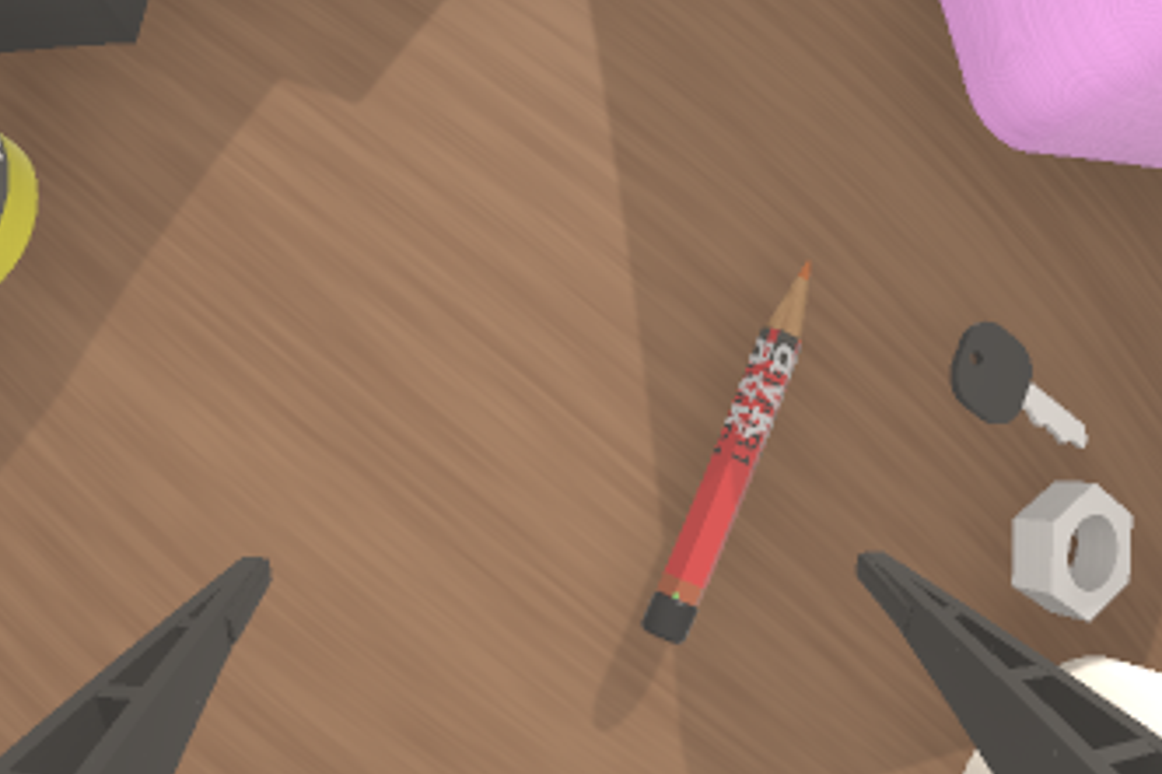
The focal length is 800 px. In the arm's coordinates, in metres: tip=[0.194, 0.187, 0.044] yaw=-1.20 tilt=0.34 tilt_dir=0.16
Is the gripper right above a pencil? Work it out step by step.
Pencil: pixel (729, 471)
Where the gripper would land: (547, 549)
Error right in the image ≈ 0.039 m
Error up in the image ≈ 0.017 m
Image right, in the arm's axes = (cos(yaw), sin(yaw)) = (cos(-1.20), sin(-1.20)) = (0.362, -0.932)
Image up, in the arm's axes = (-sin(yaw), cos(yaw)) = (0.932, 0.362)
Move = error right × image right + error up × image up = 0.039 × (0.362, -0.932) + 0.017 × (0.932, 0.362) = (0.030, -0.030) m
New position = tip + move = (0.194, 0.187) + (0.030, -0.030) = (0.224, 0.157) m
Length of the move = √(0.030² + (-0.030)²) = 0.042 m
Lined up (within 0.02 m)? 0.042 ≥ 0.02, so no
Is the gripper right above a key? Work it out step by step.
Key: pixel (1006, 383)
Where the gripper would land: (547, 549)
Error right in the image ≈ 0.122 m
Error up in the image ≈ 0.040 m
Image right, in the arm's axes = (cos(yaw), sin(yaw)) = (cos(-1.20), sin(-1.20)) = (0.362, -0.932)
Image up, in the arm's axes = (-sin(yaw), cos(yaw)) = (0.932, 0.362)
Move = error right × image right + error up × image up = 0.122 × (0.362, -0.932) + 0.040 × (0.932, 0.362) = (0.081, -0.099) m
New position = tip + move = (0.194, 0.187) + (0.081, -0.099) = (0.275, 0.088) m
Length of the move = √(0.081² + (-0.099)²) = 0.128 m
Lined up (within 0.02 m)? 0.128 ≥ 0.02, so no
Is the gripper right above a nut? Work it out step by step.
Nut: pixel (1090, 558)
Where the gripper would land: (547, 549)
Error right in the image ≈ 0.153 m
Error up in the image ≈ -0.009 m
Image right, in the arm's axes = (cos(yaw), sin(yaw)) = (cos(-1.20), sin(-1.20)) = (0.362, -0.932)
Image up, in the arm's axes = (-sin(yaw), cos(yaw)) = (0.932, 0.362)
Move = error right × image right + error up × image up = 0.153 × (0.362, -0.932) + (-0.009) × (0.932, 0.362) = (0.047, -0.146) m
New position = tip + move = (0.194, 0.187) + (0.047, -0.146) = (0.241, 0.041) m
Length of the move = √(0.047² + (-0.146)²) = 0.153 m
Lined up (within 0.02 m)? 0.153 ≥ 0.02, so no
